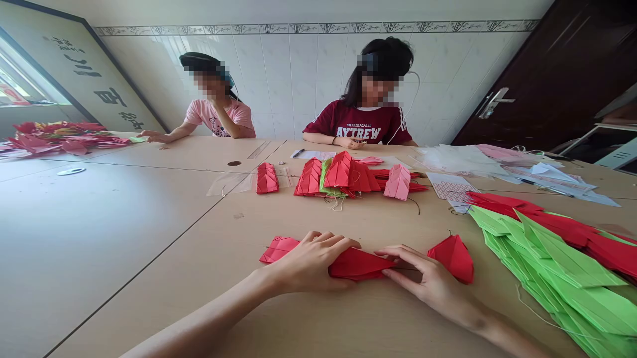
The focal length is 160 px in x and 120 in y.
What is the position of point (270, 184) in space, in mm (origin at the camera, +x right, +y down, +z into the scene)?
(-126, 20, 464)

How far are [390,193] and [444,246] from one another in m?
0.182

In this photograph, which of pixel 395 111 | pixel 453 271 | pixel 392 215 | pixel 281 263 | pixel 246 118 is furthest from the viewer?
pixel 246 118

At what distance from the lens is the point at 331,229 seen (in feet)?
1.097

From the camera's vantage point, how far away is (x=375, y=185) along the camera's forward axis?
1.469 ft

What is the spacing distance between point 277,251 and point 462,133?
101.67 inches

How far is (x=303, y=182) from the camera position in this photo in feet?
1.492

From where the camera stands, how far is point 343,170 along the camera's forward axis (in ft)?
1.391

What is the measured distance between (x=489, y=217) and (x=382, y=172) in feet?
0.918

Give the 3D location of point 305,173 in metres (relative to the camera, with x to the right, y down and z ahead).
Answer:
(-0.026, -0.027, 0.491)

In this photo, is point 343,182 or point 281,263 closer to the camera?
point 281,263

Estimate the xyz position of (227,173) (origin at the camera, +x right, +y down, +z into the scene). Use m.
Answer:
(-0.300, -0.027, 0.549)

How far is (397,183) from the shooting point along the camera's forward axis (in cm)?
45.7

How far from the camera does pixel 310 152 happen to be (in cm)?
75.6

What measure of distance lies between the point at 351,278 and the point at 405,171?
44.6 cm

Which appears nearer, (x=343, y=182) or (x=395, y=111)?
(x=343, y=182)

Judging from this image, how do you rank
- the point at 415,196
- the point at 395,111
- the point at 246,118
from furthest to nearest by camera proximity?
the point at 246,118, the point at 395,111, the point at 415,196

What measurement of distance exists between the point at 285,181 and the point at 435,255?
41.9 centimetres

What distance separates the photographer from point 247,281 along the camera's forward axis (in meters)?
0.196

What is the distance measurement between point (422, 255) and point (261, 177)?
1.486 feet

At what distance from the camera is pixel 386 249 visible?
24.2 cm

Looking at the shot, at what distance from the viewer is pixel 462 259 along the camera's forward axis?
0.267 meters

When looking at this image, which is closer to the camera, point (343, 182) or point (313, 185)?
point (343, 182)
